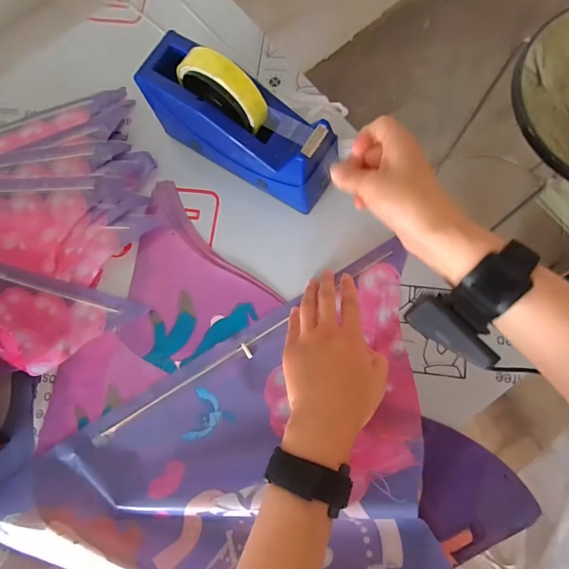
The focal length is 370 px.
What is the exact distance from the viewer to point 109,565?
0.352 meters

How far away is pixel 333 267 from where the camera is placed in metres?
0.411

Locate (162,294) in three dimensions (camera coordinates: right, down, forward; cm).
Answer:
(-13.3, 1.1, 41.4)

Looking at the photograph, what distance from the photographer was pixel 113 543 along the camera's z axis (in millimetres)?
359

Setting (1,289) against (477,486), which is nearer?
(477,486)

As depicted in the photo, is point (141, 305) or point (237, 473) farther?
point (141, 305)

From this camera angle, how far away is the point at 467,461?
0.354 metres

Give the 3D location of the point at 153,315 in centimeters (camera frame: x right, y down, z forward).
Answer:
(-14.2, 3.4, 41.0)

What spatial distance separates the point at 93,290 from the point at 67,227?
0.074 meters

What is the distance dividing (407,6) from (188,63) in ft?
3.265

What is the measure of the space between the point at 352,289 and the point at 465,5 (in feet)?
3.620

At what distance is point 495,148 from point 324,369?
92.4 centimetres

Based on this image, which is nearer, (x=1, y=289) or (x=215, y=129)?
(x=215, y=129)

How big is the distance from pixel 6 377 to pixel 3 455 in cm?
7.9

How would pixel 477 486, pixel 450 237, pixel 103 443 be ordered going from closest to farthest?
pixel 450 237 → pixel 477 486 → pixel 103 443

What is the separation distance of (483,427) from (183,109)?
42.8cm

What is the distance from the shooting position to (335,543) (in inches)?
13.67

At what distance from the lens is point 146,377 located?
15.60 inches

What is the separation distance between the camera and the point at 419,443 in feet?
1.148

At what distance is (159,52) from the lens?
372 millimetres

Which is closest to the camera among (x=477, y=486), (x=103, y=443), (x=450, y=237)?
(x=450, y=237)

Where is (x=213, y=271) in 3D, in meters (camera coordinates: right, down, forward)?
(-0.078, -0.014, 0.412)

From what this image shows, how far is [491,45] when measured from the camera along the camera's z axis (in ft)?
3.289
